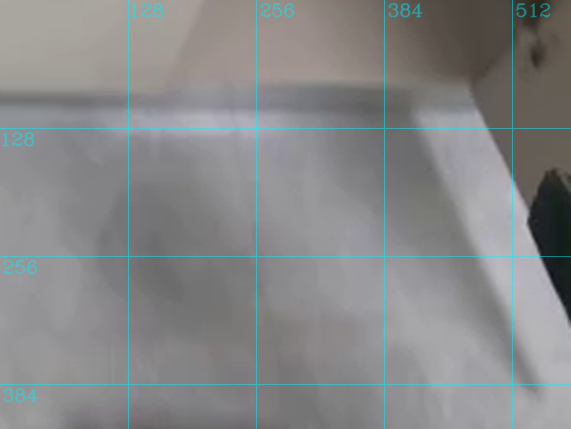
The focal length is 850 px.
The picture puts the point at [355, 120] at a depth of 42.9 inches.
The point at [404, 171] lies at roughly 42.6 inches from the camera.
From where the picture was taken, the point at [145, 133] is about 38.0 inches away.
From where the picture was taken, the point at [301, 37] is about 36.3 inches away.
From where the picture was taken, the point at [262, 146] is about 40.2 inches away.
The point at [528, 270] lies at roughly 42.7 inches from the camera.
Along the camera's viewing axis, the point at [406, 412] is 37.1 inches out.
